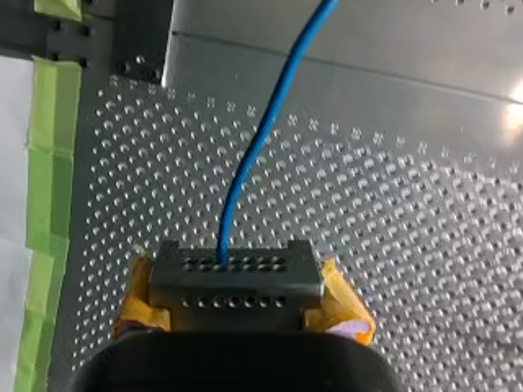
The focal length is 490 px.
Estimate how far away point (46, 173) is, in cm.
53.3
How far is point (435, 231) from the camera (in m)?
0.469
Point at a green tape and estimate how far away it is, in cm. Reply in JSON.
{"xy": [56, 75], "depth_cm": 49.5}
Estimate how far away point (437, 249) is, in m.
0.474
